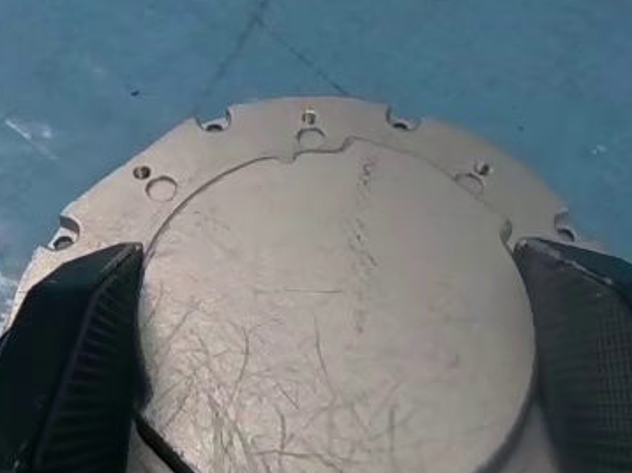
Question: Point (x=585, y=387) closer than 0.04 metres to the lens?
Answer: no

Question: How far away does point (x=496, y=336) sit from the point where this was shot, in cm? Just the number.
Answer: 9.8

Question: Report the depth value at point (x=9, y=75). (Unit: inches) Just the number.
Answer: 6.9

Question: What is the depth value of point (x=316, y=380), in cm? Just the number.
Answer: 9.2

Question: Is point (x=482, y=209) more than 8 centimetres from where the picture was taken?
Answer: yes

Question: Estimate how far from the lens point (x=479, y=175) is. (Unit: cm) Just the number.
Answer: 11.8

